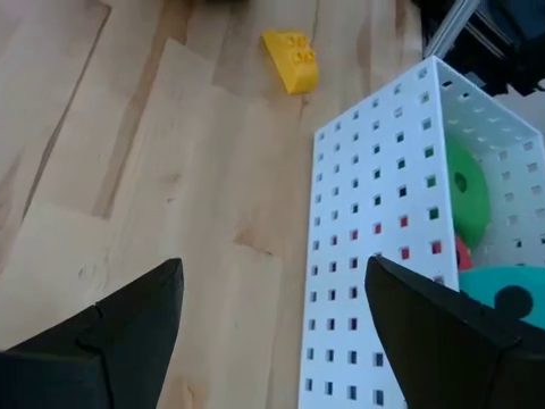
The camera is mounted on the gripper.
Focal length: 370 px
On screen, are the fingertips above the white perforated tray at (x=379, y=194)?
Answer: No.
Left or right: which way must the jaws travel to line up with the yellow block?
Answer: Right, judging by the image.
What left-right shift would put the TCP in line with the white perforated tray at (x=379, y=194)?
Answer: Best guess: 8.0 centimetres to the right.
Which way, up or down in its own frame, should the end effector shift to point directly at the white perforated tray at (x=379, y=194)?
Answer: Move down.
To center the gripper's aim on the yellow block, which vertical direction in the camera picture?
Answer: Nudge it up.
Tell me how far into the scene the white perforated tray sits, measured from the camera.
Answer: Roughly 24.6 centimetres from the viewpoint.
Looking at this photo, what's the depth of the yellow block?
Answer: About 32.6 centimetres from the camera.
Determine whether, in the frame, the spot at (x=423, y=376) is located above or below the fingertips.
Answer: In the frame, the spot at (x=423, y=376) is below the fingertips.
